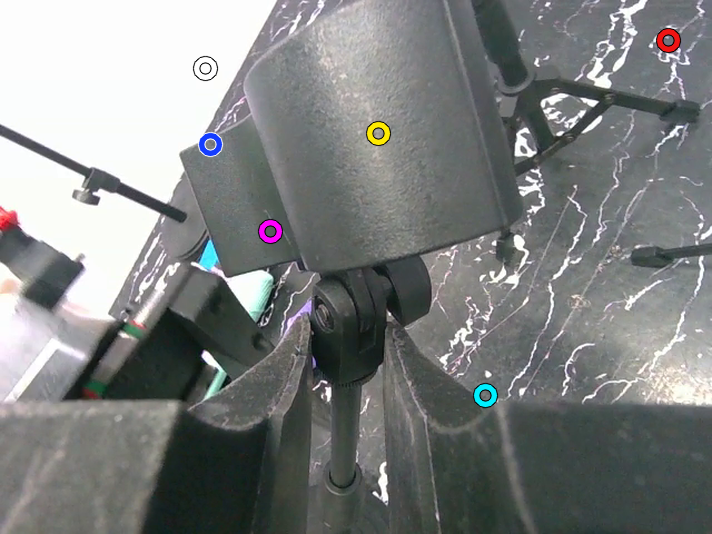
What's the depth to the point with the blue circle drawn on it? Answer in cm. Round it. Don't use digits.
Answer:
twelve centimetres
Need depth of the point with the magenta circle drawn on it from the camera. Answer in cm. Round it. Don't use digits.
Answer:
twelve centimetres
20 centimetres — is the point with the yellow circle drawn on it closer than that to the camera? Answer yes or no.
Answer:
yes
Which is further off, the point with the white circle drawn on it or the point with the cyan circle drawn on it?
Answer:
the point with the white circle drawn on it
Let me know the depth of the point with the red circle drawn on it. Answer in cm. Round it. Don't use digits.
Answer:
thirty-two centimetres
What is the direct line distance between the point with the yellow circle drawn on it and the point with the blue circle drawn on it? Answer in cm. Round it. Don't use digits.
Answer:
five centimetres
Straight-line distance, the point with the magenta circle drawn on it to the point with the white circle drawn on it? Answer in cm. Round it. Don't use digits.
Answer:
sixty-nine centimetres
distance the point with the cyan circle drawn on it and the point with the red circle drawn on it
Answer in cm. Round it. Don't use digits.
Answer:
thirty centimetres
